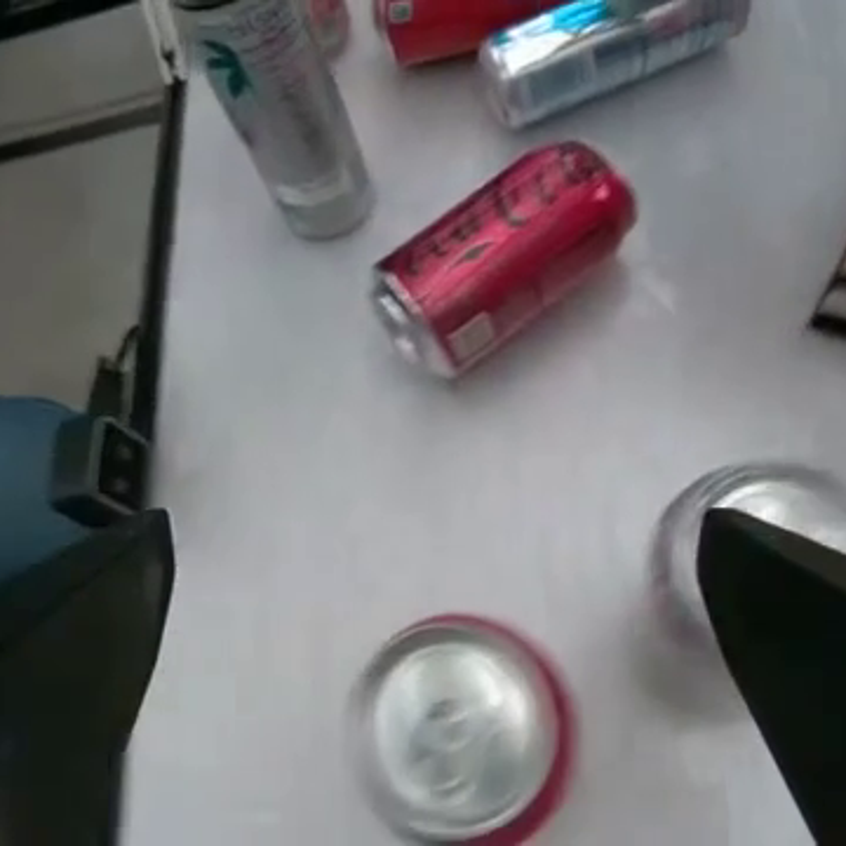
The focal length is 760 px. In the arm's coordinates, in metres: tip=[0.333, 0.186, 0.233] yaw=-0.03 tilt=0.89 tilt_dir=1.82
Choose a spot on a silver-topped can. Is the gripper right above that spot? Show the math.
Silver-topped can: pixel (776, 497)
Spot straight below the gripper: (544, 682)
Gap right in the picture ≈ 0.070 m
Gap up in the picture ≈ 0.047 m
Picture right, in the arm's axes = (cos(yaw), sin(yaw)) = (cos(-0.03), sin(-0.03)) = (1.000, -0.030)
Picture up, in the arm's axes = (-sin(yaw), cos(yaw)) = (0.030, 1.000)
Move = gap right × picture right + gap up × picture up = 0.070 × (1.000, -0.030) + 0.047 × (0.030, 1.000) = (0.071, 0.045) m
Goal = tip + move = (0.333, 0.186) + (0.071, 0.045) = (0.404, 0.231) m
Length of the move = √(0.071² + 0.045²) = 0.084 m
Lined up (within 0.02 m)? 0.084 ≥ 0.02, so no
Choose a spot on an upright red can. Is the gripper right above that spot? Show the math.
Upright red can: pixel (457, 722)
Spot straight below the gripper: (544, 682)
Gap right in the picture ≈ -0.025 m
Gap up in the picture ≈ -0.010 m
Picture right, in the arm's axes = (cos(yaw), sin(yaw)) = (cos(-0.03), sin(-0.03)) = (1.000, -0.030)
Picture up, in the arm's axes = (-sin(yaw), cos(yaw)) = (0.030, 1.000)
Move = gap right × picture right + gap up × picture up = -0.025 × (1.000, -0.030) + (-0.010) × (0.030, 1.000) = (-0.025, -0.009) m
Goal = tip + move = (0.333, 0.186) + (-0.025, -0.009) = (0.308, 0.177) m
Length of the move = √((-0.025)² + (-0.009)²) = 0.027 m
Lined up (within 0.02 m)? 0.027 ≥ 0.02, so no
